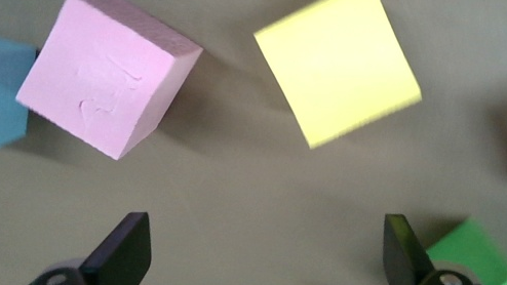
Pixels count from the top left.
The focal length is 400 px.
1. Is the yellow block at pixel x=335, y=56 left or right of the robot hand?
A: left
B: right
B
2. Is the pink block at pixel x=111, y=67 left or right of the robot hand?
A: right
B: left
B
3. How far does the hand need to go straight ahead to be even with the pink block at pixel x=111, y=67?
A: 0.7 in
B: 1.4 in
B
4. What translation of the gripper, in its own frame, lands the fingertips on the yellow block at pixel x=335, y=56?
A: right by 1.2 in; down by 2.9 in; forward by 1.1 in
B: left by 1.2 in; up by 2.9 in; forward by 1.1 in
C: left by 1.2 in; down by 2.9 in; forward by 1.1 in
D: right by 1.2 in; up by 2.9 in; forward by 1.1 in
D
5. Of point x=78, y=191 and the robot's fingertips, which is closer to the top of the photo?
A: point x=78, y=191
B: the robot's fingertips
A
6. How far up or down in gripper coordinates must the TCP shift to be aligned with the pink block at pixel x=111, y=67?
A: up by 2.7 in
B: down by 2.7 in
A
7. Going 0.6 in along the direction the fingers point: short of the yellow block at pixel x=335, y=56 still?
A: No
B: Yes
B
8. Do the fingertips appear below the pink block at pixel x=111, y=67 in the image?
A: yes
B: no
A
